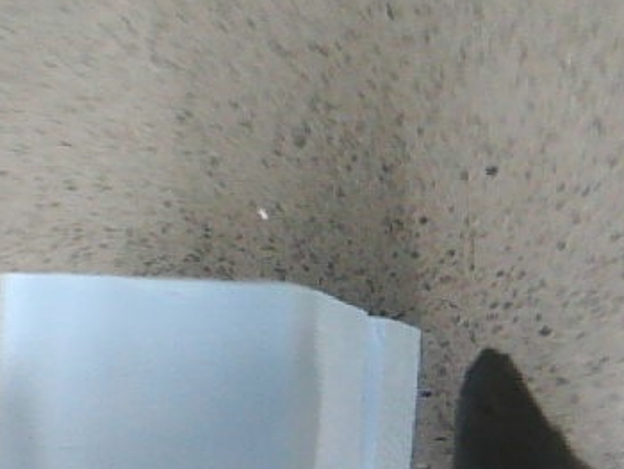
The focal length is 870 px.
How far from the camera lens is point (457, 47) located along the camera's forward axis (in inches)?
10.45

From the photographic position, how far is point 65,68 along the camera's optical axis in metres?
0.298

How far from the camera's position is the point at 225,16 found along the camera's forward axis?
286 millimetres

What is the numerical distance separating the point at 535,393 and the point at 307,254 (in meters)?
0.075

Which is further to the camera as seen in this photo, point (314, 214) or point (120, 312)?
point (314, 214)

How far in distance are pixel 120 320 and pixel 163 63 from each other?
159 millimetres

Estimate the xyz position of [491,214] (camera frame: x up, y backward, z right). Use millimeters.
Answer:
(5, -256, 50)

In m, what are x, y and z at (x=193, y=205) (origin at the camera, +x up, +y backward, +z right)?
(0.009, -0.279, -0.038)

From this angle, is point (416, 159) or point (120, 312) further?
point (416, 159)

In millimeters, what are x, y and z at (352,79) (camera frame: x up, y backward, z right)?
(47, -272, 12)

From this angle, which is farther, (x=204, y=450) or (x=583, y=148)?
(x=583, y=148)

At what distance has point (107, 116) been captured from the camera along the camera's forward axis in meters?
0.291

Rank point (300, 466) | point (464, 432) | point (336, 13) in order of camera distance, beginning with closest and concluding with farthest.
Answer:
point (464, 432), point (300, 466), point (336, 13)

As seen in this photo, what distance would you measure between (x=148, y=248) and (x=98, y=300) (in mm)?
133

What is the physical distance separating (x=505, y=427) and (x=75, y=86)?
0.754ft

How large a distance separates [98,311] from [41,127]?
0.166 meters

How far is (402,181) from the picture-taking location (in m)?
0.263

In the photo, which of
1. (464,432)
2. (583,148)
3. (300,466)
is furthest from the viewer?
(583,148)

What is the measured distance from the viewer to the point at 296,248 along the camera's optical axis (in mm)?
268

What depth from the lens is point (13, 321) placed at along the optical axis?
6.02 inches

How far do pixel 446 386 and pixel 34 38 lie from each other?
183 millimetres

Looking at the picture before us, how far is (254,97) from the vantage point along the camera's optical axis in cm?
27.9

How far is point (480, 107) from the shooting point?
26.1 centimetres
